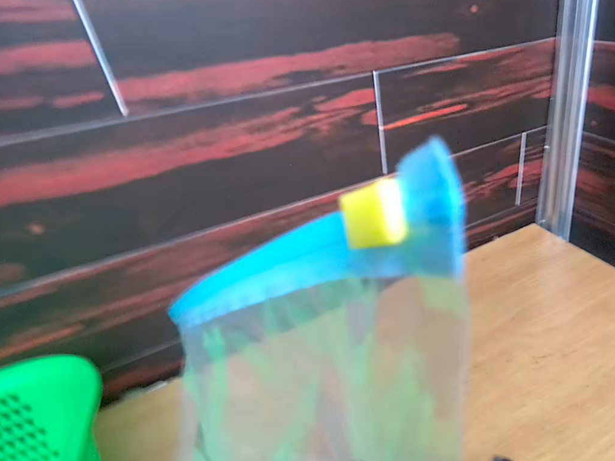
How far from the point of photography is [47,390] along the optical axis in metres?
0.39

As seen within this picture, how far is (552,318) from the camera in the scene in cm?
40.5

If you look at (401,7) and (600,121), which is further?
(600,121)

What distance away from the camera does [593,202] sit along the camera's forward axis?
0.49m

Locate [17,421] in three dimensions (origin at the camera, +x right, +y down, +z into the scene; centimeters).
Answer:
(-22.1, 14.5, 39.8)

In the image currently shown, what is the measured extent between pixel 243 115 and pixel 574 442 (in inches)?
15.76

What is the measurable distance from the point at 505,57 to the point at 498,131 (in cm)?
8.5

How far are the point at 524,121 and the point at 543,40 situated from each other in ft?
0.32

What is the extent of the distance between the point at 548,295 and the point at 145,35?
1.531 feet

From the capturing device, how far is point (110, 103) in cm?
37.8

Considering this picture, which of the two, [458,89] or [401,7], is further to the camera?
[458,89]

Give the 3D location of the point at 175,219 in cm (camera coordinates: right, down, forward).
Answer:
(-11.4, -0.8, 42.7)

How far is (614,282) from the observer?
1.385 feet

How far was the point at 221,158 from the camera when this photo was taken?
16.43 inches

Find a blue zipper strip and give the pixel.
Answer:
(300, 254)

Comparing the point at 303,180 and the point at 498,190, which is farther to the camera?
the point at 498,190

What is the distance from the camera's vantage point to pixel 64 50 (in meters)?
0.36

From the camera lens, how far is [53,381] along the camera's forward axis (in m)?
0.39
